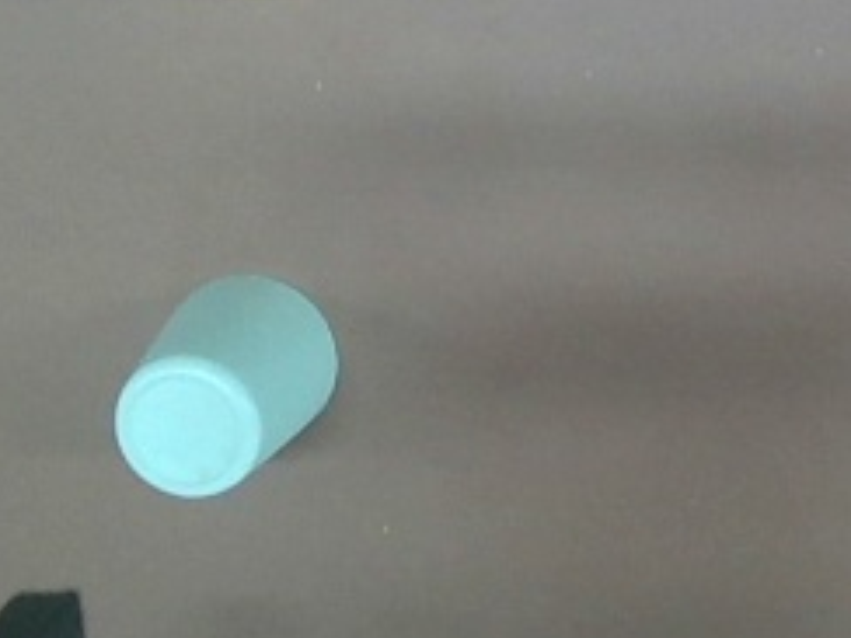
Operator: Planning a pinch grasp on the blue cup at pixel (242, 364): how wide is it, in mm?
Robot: 65
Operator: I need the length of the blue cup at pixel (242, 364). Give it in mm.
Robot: 102
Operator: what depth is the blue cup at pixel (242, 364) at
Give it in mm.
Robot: 506
